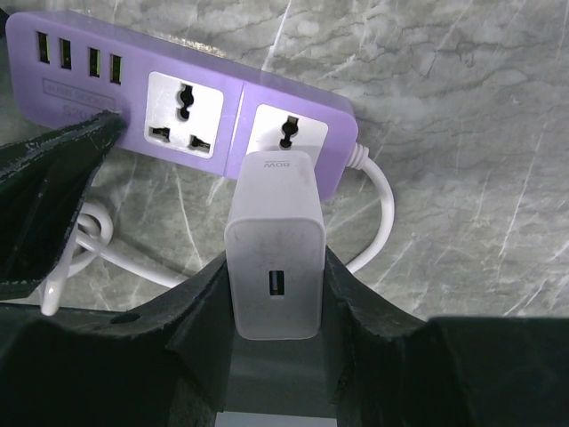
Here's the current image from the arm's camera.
With a dark bar growing down from the image's top, would the purple power strip stay uncovered longer than the adapter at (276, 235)?
No.
Project the centers of the purple power strip and the adapter onto the image's horizontal axis. Which end of the resulting interval, left or right, comes from the purple power strip?
Left.
To get the purple power strip sliding away from the adapter, which side of it do I hit, right or left, camera view?
Right.
After applying np.flipud to the image, which would appear higher, the purple power strip or the adapter?
The adapter.
